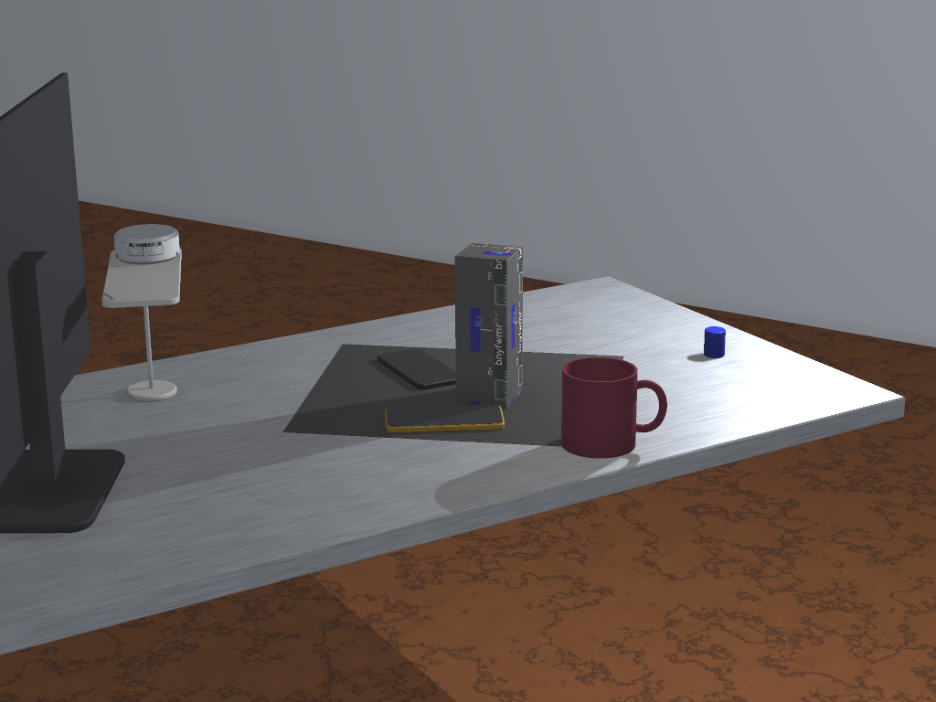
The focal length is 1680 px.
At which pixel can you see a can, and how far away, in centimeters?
(146, 244), 221.3 centimeters

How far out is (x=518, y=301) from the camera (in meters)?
2.183

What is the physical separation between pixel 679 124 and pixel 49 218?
10.529 ft

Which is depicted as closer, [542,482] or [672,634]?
[542,482]

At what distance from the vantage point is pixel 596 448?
6.621 feet

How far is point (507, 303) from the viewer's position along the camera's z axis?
2.137 meters

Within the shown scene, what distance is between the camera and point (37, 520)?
1840mm

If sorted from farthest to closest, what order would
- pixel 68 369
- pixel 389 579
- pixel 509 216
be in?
1. pixel 509 216
2. pixel 389 579
3. pixel 68 369

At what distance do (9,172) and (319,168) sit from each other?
12.903ft

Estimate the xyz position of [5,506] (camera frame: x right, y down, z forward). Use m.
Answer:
(-0.515, 0.174, 1.875)

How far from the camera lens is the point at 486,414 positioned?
2.140 m

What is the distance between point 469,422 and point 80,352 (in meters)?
0.501

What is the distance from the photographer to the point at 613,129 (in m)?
5.073

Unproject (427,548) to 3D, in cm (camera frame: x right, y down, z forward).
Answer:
(-8.5, 41.3, 351.1)

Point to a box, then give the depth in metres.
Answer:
[488,324], 2.151 metres

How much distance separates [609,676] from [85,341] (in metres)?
1.277

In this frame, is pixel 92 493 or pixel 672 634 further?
pixel 672 634

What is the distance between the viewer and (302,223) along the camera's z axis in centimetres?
583.4

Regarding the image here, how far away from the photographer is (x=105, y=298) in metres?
2.082
